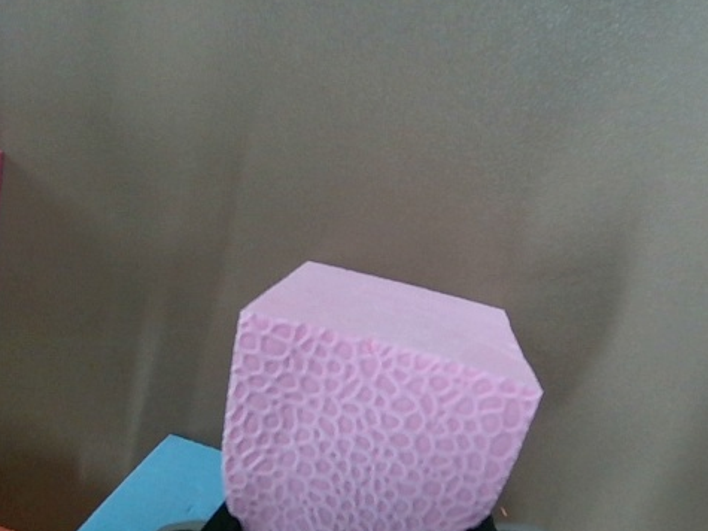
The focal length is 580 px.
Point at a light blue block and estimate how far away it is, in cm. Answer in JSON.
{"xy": [175, 488], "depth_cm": 16.1}
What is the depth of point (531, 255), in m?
0.168
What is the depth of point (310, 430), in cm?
11.7
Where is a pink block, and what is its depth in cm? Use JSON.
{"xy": [383, 398], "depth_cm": 11.5}
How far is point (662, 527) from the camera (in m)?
0.183
